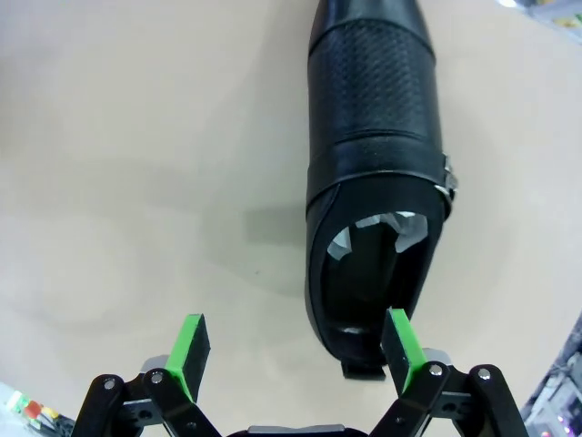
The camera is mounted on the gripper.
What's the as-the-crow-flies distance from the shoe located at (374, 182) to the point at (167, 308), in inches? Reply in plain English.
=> About 8.8 inches.
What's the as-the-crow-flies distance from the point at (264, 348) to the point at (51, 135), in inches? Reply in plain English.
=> About 10.8 inches.
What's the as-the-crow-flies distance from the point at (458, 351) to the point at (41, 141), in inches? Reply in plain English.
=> About 17.6 inches.
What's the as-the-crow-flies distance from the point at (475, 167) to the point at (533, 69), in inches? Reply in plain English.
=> About 4.1 inches.
